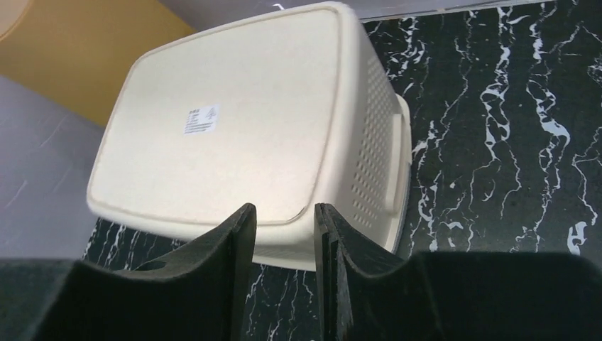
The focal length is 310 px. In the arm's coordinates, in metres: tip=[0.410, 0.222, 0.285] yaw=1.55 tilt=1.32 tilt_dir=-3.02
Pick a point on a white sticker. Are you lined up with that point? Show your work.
White sticker: pixel (201, 121)
Going straight down, the gripper lands at: (340, 236)
Gap right in the picture ≈ -0.143 m
Gap up in the picture ≈ 0.133 m
Picture right, in the arm's axes = (cos(yaw), sin(yaw)) = (cos(1.55), sin(1.55)) = (0.021, 1.000)
Picture up, in the arm's axes = (-sin(yaw), cos(yaw)) = (-1.000, 0.021)
Move = gap right × picture right + gap up × picture up = -0.143 × (0.021, 1.000) + 0.133 × (-1.000, 0.021) = (-0.136, -0.140) m
New position = tip + move = (0.410, 0.222) + (-0.136, -0.140) = (0.274, 0.082) m
Distance to move = √((-0.136)² + (-0.140)²) = 0.195 m
Lined up (within 0.02 m)? 0.195 ≥ 0.02, so no
